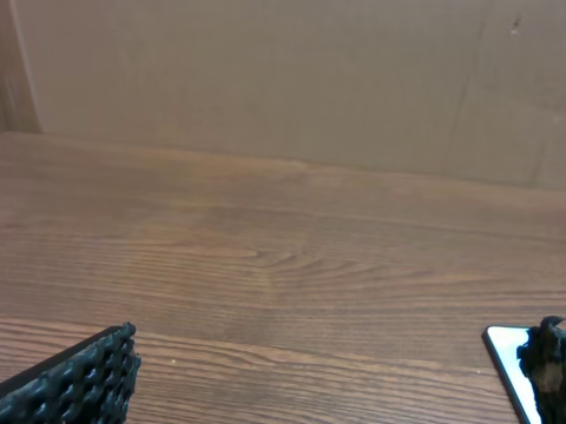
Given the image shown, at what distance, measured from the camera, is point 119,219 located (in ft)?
1.496

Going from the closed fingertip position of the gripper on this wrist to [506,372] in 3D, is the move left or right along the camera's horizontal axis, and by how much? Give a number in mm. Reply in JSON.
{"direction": "right", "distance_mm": 162}

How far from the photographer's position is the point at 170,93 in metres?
0.607

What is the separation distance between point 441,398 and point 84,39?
0.649m

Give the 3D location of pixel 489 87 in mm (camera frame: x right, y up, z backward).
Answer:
(300, 181, -528)

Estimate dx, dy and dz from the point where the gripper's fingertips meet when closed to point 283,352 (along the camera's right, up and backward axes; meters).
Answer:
(-0.007, -0.076, -0.203)

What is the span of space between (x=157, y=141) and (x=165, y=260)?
31.5 centimetres

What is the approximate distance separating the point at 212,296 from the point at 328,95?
35.7cm

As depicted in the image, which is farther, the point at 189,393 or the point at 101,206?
the point at 101,206

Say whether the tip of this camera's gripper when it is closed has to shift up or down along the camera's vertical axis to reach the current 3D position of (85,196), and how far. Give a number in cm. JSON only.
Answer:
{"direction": "up", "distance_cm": 5.4}

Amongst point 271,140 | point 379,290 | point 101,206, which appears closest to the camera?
point 379,290

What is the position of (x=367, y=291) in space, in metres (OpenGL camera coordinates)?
(0.081, -0.076, -0.360)

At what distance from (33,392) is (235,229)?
379mm

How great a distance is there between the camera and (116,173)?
559mm

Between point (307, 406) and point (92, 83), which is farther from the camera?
point (92, 83)

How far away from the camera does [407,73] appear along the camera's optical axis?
0.537m

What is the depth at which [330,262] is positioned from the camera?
0.399 metres

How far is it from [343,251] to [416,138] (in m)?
0.268

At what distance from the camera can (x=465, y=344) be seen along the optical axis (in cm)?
30.6

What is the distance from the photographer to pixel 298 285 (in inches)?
14.38

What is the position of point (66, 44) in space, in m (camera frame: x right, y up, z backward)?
(-0.320, 0.250, -0.598)

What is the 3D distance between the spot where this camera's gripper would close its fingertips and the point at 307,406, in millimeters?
192

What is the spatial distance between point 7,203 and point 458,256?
0.528 m

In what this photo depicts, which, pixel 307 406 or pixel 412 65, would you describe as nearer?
pixel 307 406

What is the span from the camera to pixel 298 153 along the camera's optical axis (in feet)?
2.033

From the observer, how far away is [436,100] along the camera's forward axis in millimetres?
548

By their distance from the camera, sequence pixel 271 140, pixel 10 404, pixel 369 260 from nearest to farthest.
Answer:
pixel 10 404 → pixel 369 260 → pixel 271 140
